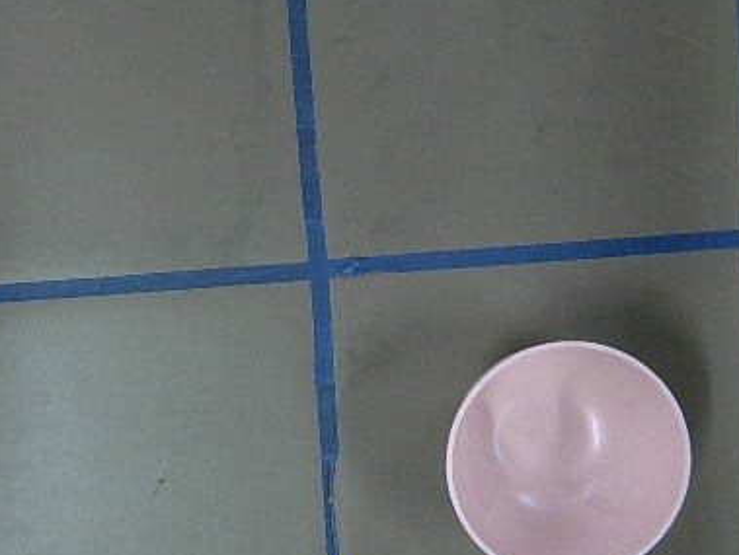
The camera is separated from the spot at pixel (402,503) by 0.491 m.
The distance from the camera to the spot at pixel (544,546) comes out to 0.463 m.
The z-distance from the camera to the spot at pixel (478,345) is 0.487 m.
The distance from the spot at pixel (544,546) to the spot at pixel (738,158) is 0.226 m.
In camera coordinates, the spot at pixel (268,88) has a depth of 0.469 m.
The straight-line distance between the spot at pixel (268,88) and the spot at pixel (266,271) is 0.095 m.
